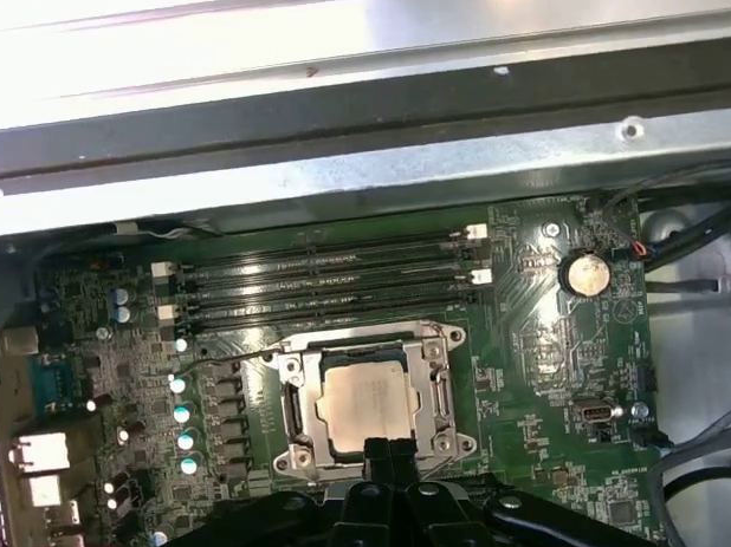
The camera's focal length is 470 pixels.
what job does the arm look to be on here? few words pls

Working on a computer's CPU

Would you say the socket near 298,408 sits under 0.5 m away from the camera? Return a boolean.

True

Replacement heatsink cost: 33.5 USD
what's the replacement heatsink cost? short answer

33.5 USD

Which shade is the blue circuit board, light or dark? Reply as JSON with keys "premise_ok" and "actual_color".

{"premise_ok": false, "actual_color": "green"}

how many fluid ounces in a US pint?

A US pint is 16 US fluid ounces.

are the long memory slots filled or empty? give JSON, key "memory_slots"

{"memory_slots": "empty"}

